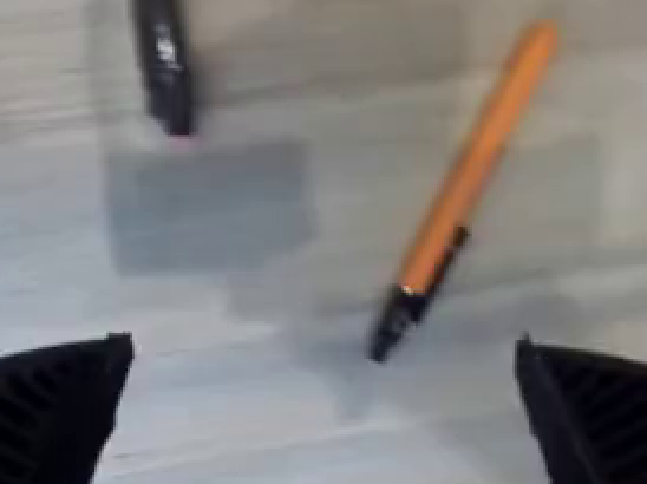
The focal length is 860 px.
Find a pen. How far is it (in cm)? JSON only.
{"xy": [440, 237], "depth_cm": 34.0}
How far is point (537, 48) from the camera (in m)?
0.322
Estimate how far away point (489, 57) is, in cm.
32.8
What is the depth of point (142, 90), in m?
0.318
